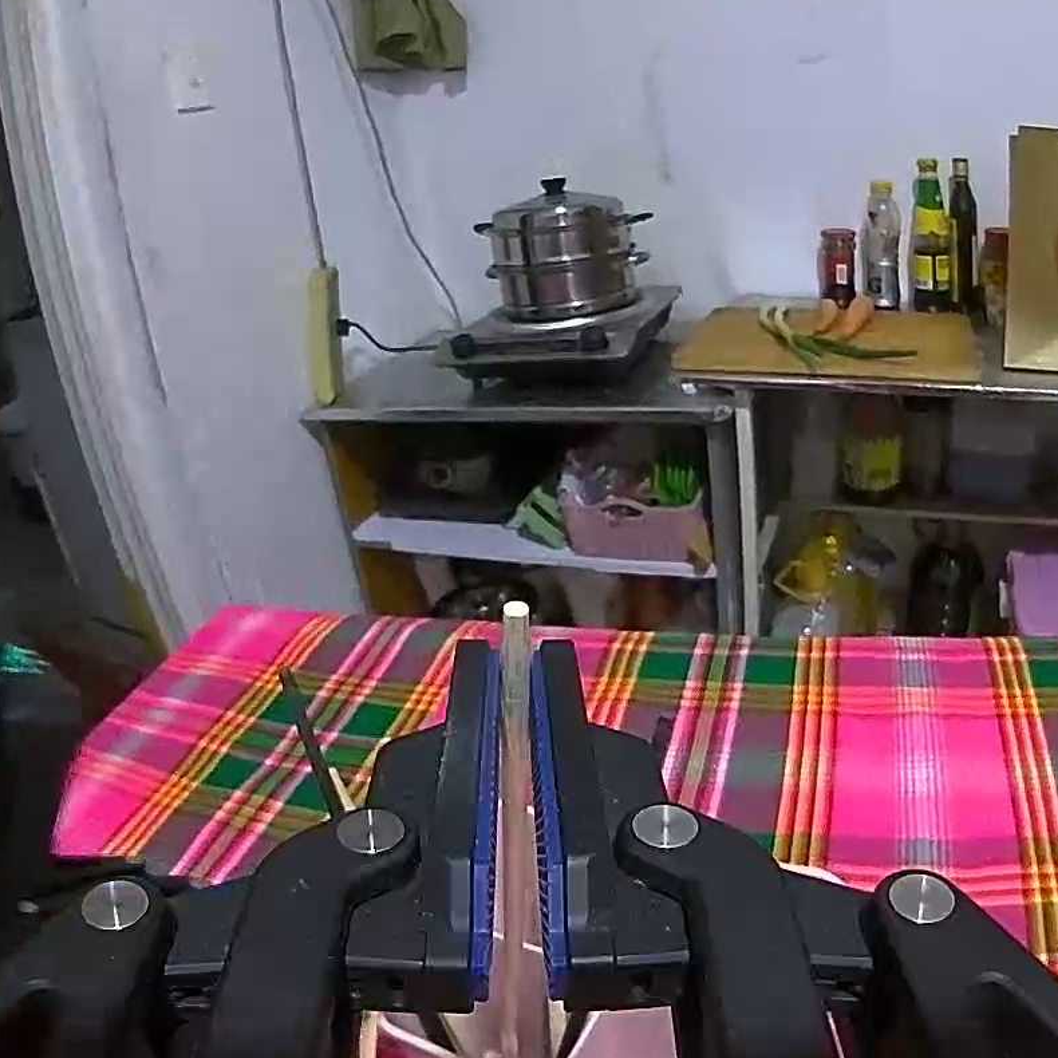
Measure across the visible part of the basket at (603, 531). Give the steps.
Physical size: about 21.7 cm
Edge pixels: (566, 533), (701, 527)
Apparent size = sqrt((701 - 566)^2 + (533 - 527)^2) = 135 px
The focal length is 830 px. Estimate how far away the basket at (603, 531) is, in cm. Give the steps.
Distance = focal length * physical size / apparent size = 830 * 21.7 / 135 = 133.4 cm
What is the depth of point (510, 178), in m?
1.60
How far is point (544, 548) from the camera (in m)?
1.37
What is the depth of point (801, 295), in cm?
144.0
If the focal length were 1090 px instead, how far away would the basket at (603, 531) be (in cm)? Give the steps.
Distance = focal length * physical size / apparent size = 1090 * 21.7 / 135 = 175.2 cm
